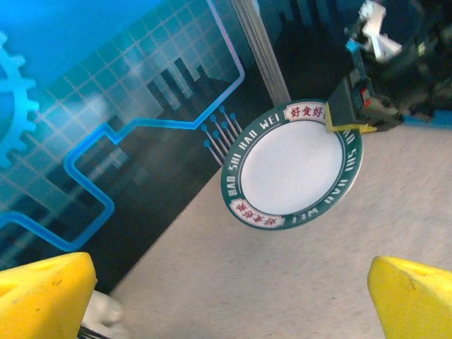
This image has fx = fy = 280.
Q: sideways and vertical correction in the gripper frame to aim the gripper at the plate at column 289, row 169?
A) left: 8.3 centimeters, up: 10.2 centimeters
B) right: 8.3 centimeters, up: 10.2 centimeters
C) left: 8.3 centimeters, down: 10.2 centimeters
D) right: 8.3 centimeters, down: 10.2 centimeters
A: D) right: 8.3 centimeters, down: 10.2 centimeters
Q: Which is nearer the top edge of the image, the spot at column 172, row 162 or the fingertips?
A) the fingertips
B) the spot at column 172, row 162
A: B) the spot at column 172, row 162
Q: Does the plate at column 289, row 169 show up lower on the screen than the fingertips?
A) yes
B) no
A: B) no
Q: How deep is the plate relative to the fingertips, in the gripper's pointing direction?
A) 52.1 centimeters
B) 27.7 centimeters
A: B) 27.7 centimeters
